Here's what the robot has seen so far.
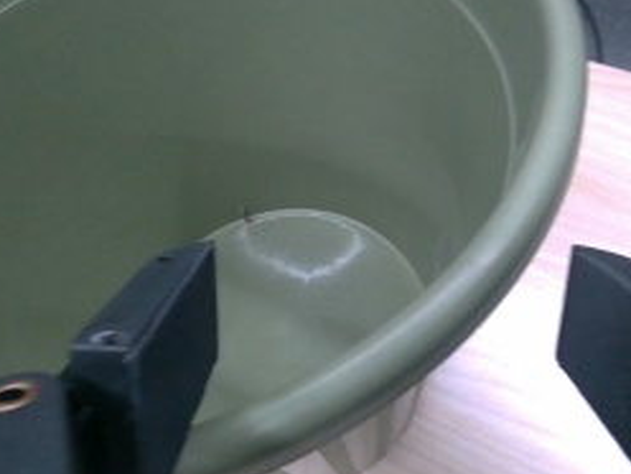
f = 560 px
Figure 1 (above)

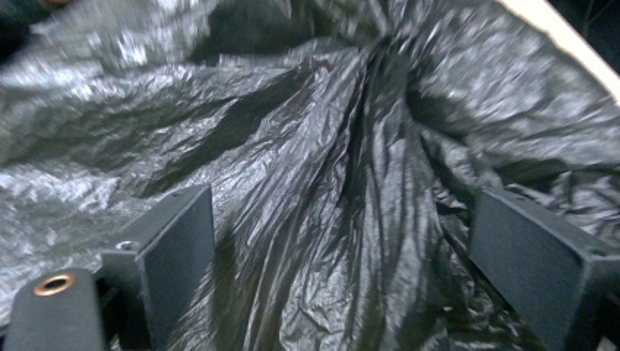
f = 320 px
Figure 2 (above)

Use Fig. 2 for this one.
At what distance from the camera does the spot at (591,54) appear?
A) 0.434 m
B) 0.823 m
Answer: A
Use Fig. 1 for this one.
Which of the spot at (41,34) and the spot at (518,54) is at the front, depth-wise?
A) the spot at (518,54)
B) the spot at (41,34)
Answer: A
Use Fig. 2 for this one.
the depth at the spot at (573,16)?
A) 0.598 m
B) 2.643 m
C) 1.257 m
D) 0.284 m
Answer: C
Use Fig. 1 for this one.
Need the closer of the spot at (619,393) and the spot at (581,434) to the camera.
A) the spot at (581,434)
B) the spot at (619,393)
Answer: B
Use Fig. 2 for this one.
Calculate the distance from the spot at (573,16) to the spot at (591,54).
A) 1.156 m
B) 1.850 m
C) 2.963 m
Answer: A
